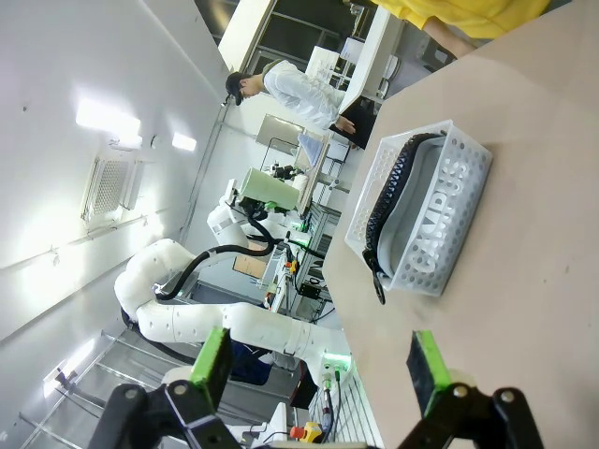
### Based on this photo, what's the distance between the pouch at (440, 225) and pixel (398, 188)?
0.2 feet

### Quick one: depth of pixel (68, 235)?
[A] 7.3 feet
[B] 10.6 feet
[A]

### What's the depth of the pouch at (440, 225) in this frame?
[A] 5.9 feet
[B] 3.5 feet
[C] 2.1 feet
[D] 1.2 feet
[D]

